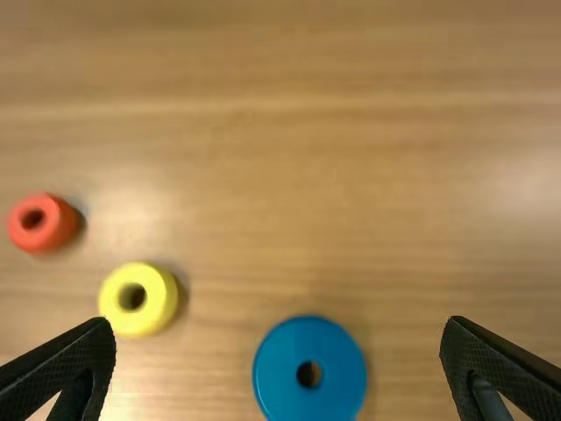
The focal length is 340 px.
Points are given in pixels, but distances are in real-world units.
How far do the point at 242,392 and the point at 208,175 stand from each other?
154 millimetres

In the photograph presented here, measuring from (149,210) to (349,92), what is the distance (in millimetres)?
189

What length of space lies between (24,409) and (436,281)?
8.97 inches

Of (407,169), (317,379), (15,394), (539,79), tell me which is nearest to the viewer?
(15,394)

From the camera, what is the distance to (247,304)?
22.9cm

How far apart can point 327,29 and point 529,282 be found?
265mm

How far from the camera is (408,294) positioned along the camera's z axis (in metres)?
0.227

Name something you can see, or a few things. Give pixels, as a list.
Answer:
- yellow ring (118, 298)
- dark blue ring (309, 342)

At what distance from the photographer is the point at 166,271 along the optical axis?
0.237 meters

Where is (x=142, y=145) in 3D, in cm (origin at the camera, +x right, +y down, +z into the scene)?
(-10.8, -5.5, 27.7)

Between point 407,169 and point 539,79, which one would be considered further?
point 539,79

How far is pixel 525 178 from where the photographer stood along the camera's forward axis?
254 mm

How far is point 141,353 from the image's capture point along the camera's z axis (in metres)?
0.220

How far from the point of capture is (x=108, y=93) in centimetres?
29.7

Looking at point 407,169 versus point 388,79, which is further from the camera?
point 388,79

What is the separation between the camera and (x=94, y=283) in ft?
0.780

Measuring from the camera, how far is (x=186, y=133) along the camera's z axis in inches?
10.98

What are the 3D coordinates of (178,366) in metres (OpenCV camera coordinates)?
(-0.062, 0.099, 0.217)
